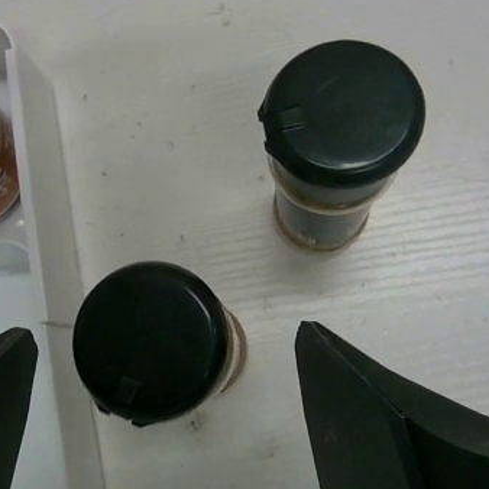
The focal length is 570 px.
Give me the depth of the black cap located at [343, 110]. 0.145 m
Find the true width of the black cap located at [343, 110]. 0.041 m
